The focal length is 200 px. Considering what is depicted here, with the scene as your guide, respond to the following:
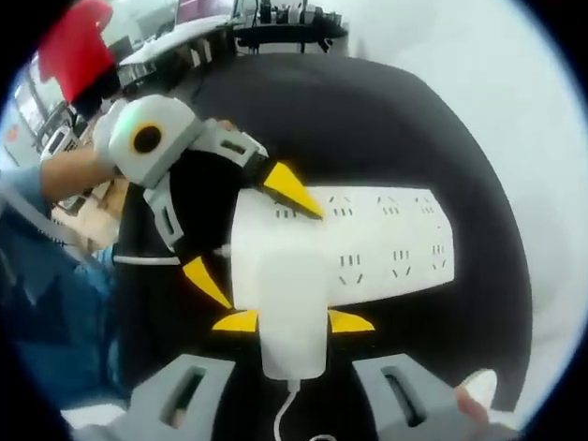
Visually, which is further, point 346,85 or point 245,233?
point 346,85

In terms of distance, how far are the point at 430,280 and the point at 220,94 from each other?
398 millimetres

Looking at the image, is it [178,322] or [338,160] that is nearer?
[178,322]

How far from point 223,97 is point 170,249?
0.880 feet

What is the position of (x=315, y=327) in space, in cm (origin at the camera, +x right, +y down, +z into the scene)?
(1.1, 5.4, 8.9)

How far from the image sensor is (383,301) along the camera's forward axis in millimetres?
158

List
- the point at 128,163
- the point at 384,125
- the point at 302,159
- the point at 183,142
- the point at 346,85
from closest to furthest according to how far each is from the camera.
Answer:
the point at 128,163 < the point at 183,142 < the point at 302,159 < the point at 384,125 < the point at 346,85

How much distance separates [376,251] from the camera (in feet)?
0.474

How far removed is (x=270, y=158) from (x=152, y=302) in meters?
0.173

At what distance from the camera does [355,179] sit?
0.690 feet

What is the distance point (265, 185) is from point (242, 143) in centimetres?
4.4

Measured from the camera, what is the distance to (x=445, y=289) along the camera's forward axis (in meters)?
0.162

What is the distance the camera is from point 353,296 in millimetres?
136

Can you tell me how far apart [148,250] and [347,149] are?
0.842 feet

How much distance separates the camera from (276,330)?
8.5 centimetres

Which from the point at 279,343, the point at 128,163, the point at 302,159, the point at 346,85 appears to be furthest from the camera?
the point at 346,85

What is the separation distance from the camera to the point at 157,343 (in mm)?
128

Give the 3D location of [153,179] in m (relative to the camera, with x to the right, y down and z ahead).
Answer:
(-0.116, -0.034, 0.131)

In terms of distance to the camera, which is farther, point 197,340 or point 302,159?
point 302,159

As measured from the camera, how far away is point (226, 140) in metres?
0.147

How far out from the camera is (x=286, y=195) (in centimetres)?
13.7

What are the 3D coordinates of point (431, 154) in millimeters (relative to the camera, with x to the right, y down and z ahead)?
(216, -105, 245)

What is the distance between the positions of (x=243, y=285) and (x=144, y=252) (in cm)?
12.5
